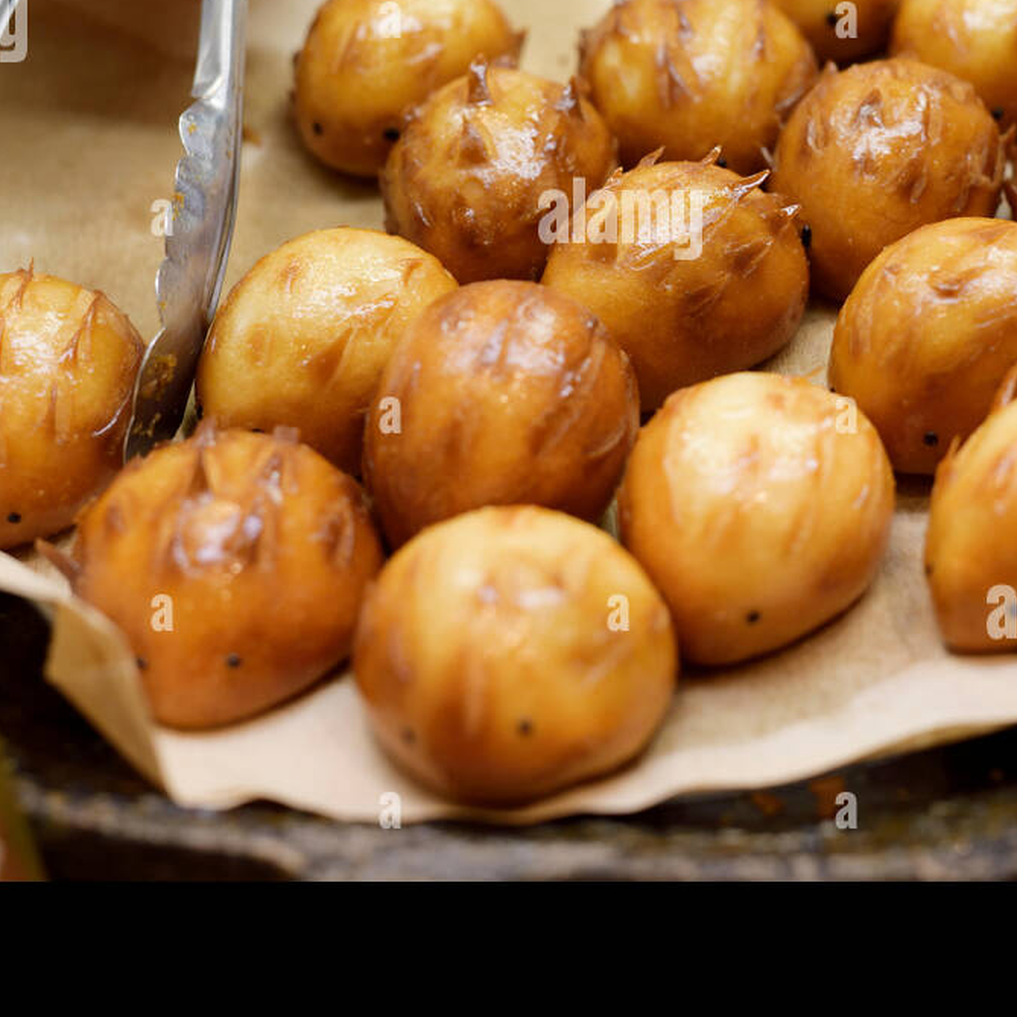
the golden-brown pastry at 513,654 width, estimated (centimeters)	6.0
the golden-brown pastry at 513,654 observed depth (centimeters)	50.0
